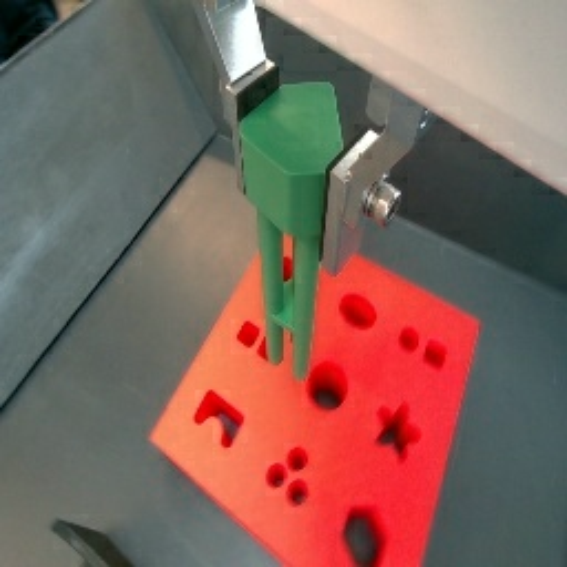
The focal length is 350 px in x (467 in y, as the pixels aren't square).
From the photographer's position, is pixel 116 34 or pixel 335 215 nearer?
pixel 335 215

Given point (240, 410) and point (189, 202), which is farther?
point (189, 202)

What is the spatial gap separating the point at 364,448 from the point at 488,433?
14.2 cm

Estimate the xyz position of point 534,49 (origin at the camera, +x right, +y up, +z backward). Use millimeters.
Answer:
(43, 29, -57)

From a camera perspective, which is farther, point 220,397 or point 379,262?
point 379,262

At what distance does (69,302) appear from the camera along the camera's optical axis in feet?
1.38

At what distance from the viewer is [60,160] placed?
1.405 feet

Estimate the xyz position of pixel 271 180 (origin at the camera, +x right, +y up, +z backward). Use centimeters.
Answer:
(-0.2, 2.7, -12.2)

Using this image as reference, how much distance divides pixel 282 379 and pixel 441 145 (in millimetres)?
251

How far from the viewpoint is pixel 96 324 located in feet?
1.37

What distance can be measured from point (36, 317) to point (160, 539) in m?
0.24

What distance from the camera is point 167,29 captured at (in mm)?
514

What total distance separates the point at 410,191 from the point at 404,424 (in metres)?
0.22

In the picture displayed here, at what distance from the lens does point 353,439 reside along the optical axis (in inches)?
11.58

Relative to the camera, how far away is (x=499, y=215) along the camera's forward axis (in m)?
0.38

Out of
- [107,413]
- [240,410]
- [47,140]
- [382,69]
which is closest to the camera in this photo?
[382,69]

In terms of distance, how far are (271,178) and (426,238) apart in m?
0.38

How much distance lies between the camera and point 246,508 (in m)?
0.28

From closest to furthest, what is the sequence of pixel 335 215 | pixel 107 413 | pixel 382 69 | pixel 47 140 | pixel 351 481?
pixel 382 69, pixel 335 215, pixel 351 481, pixel 107 413, pixel 47 140

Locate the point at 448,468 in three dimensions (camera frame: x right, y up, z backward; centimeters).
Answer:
(16.2, -13.2, -32.5)

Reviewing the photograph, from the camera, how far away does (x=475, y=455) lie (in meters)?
0.33

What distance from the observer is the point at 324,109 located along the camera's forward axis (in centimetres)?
12.8

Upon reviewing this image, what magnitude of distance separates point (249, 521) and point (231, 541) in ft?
0.18
